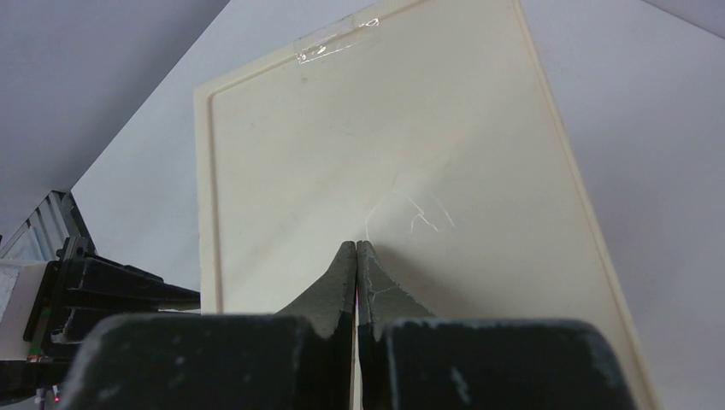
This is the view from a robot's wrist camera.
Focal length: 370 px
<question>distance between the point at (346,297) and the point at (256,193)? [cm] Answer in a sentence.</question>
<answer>The distance is about 10.2 cm.</answer>
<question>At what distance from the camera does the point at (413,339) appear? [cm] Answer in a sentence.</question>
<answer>The camera is 3.3 cm from the point at (413,339).</answer>
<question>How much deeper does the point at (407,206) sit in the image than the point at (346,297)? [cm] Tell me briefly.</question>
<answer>Something like 6.6 cm.</answer>
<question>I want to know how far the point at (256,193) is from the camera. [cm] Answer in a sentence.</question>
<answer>The point at (256,193) sits about 17.6 cm away.</answer>
